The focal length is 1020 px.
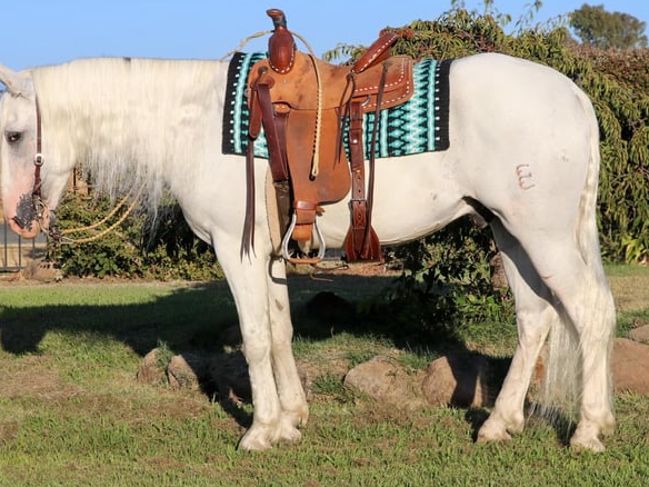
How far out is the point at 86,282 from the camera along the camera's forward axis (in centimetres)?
1096

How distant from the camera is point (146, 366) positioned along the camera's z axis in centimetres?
676

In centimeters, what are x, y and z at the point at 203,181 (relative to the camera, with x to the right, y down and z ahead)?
(-61, -31, 512)

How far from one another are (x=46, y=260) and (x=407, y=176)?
7347 millimetres

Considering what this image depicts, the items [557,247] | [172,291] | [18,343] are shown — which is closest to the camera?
[557,247]

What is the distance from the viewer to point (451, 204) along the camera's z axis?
5057mm

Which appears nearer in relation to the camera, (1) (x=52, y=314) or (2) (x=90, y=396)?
(2) (x=90, y=396)

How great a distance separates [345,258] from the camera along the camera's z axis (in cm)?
532

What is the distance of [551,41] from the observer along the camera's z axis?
745 centimetres

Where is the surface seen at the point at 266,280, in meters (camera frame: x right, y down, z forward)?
(-0.29, 0.19, 5.16)

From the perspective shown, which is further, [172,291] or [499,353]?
[172,291]

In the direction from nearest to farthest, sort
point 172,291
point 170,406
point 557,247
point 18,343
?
point 557,247
point 170,406
point 18,343
point 172,291

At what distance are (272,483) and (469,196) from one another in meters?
1.67

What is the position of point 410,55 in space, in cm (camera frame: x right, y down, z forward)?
(60, -132, 712)

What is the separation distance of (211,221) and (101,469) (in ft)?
4.32

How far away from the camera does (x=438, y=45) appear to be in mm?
7150

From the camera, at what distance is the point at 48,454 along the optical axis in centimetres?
526

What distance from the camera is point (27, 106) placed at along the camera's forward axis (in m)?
5.18

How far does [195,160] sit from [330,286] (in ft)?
17.7

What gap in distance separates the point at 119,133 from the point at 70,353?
2646 mm

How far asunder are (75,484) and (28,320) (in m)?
3.93

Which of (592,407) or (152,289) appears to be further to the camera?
(152,289)

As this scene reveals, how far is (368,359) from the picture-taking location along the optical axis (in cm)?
664
